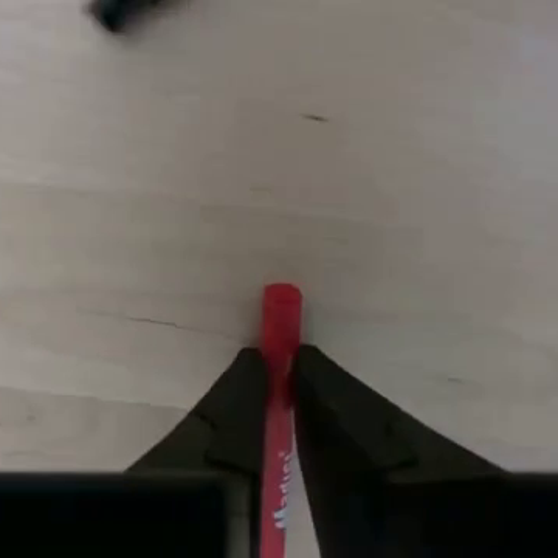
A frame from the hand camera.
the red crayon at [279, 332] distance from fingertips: 1.1 centimeters.
